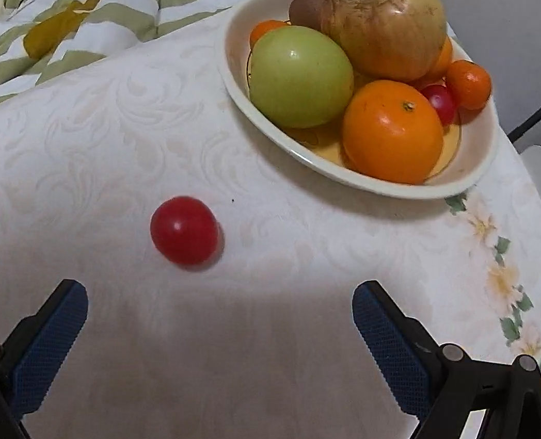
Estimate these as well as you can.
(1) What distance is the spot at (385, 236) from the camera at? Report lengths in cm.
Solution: 16.9 cm
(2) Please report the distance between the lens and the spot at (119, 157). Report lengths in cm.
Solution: 17.0 cm
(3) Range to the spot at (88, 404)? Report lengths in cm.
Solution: 11.9 cm
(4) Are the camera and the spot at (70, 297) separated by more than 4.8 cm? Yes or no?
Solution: yes
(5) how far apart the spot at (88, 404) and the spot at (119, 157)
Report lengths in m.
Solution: 0.142 m
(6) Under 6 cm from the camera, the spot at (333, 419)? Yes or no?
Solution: no
